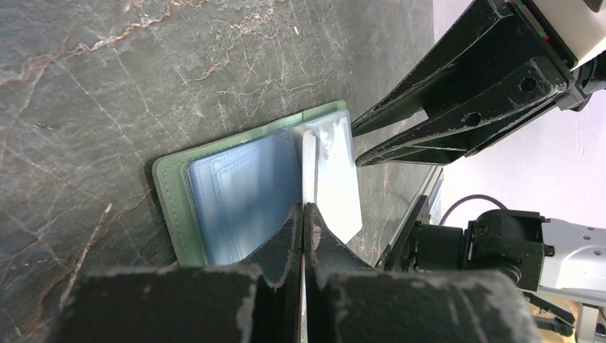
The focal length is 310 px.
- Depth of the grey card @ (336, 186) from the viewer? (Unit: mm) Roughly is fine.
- ~206 mm
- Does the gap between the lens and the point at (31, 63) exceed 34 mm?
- yes
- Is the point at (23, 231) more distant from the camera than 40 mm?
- yes
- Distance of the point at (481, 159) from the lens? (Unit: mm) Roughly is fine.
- ~637 mm
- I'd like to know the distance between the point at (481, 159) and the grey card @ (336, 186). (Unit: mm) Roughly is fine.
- ~550 mm
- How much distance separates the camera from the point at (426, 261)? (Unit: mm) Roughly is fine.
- ~393 mm
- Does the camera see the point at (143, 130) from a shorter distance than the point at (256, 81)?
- yes
